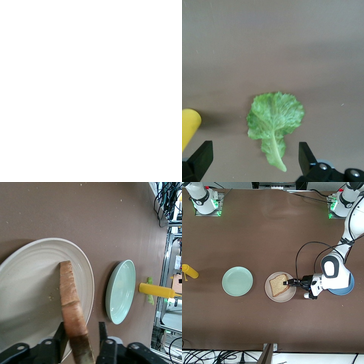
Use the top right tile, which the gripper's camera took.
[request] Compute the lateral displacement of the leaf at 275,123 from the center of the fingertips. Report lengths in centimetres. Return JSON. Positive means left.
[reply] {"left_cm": -2.9}
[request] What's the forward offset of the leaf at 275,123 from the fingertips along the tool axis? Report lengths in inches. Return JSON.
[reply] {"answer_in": 5.0}
